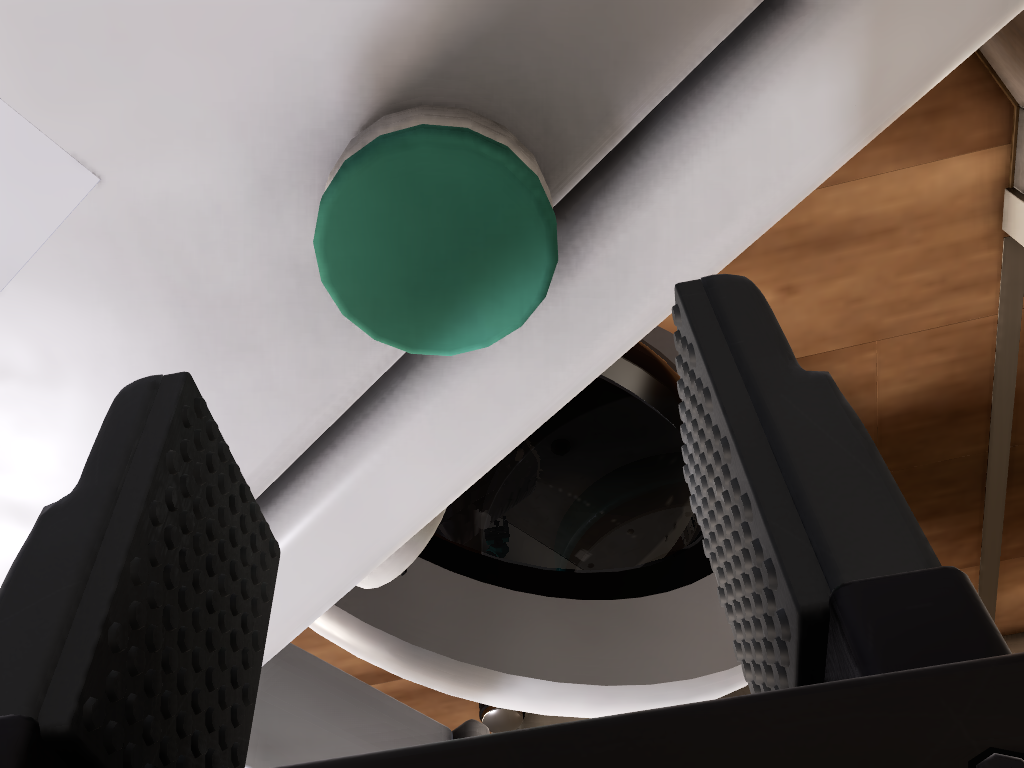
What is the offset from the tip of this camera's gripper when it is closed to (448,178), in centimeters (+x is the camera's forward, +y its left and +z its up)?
(0.2, 0.1, 3.7)

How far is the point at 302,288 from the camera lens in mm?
159

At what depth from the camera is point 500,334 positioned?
148 mm

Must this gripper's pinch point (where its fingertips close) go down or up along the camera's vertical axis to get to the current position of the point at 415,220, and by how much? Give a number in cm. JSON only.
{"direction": "up", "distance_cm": 3.1}

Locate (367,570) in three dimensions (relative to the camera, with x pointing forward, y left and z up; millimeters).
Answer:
(206, 33, -42)

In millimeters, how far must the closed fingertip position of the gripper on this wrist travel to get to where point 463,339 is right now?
22

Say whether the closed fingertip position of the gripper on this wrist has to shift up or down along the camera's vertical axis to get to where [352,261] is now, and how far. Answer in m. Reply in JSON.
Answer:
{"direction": "up", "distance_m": 0.025}

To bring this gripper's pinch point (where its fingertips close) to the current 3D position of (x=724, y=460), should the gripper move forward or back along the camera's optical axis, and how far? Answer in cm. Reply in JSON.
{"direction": "back", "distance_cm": 3.4}

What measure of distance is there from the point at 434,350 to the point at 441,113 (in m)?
0.037

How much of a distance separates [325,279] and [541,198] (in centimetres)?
3.6

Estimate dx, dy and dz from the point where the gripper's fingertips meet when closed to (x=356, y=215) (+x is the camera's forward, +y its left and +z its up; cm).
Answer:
(0.4, 1.5, 3.2)

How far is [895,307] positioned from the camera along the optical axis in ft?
3.744

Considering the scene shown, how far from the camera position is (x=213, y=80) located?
139 millimetres

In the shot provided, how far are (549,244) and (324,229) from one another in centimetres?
3.4

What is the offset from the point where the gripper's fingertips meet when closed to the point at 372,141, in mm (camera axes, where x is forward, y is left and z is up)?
(3, 13, 42)

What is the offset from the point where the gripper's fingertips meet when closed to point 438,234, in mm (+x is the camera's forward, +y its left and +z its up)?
(7, 3, 29)

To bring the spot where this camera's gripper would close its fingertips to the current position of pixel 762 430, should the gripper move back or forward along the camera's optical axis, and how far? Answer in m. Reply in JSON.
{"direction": "back", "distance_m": 0.037}

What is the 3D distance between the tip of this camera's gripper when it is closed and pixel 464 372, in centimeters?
4.5

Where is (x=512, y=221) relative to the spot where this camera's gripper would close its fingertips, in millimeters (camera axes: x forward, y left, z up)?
(6, -8, 31)

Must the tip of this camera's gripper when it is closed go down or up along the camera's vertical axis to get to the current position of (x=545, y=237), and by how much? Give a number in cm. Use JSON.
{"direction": "up", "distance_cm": 2.9}
